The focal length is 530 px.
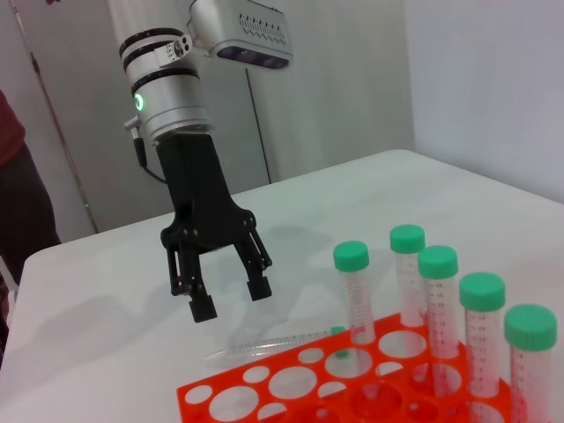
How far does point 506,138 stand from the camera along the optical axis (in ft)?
2.229

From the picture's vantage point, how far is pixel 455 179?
75.0 cm

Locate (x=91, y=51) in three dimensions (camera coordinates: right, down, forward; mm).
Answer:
(-727, -598, 1991)

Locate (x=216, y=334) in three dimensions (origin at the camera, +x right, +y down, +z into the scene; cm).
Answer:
(-6.7, 11.4, 50.1)

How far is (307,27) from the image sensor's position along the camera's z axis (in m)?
1.458

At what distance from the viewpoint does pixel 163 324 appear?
21.06 inches

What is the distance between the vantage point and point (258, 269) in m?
0.450

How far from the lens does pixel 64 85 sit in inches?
79.76

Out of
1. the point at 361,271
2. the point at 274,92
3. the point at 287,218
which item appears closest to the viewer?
the point at 361,271

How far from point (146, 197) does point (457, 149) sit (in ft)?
5.615

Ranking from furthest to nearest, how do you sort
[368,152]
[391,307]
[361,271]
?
[368,152] > [391,307] > [361,271]

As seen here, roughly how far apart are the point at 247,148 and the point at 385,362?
1930 mm

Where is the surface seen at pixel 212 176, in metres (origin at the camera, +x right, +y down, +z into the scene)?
(-0.060, -0.029, 0.424)

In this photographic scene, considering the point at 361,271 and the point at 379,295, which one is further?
the point at 379,295

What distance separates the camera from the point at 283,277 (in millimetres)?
579

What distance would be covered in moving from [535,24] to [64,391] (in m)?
0.594

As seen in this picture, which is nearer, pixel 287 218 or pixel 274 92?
pixel 287 218

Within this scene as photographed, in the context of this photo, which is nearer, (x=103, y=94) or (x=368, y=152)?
(x=368, y=152)

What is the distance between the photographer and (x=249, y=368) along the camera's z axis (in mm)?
320

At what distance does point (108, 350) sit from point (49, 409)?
0.256ft

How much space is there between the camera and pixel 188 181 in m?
0.409

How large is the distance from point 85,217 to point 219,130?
26.97 inches

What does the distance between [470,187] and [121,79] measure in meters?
1.675
